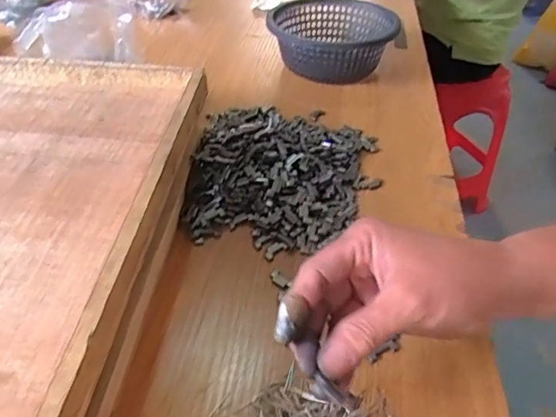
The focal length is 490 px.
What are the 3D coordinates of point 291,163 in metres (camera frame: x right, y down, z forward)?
(0.013, -0.041, 0.453)

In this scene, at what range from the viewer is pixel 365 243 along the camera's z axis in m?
0.268

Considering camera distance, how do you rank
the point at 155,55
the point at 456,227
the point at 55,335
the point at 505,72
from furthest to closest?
the point at 505,72 → the point at 155,55 → the point at 456,227 → the point at 55,335

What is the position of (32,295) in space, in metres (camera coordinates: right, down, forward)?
(-0.142, 0.051, 0.287)

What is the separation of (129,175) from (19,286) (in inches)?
4.66

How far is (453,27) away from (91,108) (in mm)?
1110

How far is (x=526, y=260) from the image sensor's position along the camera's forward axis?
0.282 m

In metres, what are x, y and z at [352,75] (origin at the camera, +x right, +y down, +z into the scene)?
(0.100, -0.179, 0.658)

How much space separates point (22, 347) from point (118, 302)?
0.171ft

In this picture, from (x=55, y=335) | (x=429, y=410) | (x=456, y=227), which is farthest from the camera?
(x=456, y=227)

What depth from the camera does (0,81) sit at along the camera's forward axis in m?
0.490

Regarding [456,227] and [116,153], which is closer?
[116,153]

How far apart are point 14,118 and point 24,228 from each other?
0.154 m

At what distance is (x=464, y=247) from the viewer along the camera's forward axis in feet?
0.904

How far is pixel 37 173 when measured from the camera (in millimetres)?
374

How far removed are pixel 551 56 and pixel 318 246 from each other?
244.0 cm

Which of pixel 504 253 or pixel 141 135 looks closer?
pixel 504 253

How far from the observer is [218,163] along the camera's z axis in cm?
45.0

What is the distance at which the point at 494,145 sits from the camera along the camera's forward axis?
151.2 centimetres

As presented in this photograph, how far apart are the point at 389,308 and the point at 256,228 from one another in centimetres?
19.3

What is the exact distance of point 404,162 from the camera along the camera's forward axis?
51.5cm

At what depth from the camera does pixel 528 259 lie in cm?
28.2

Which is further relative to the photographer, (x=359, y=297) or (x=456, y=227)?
(x=456, y=227)
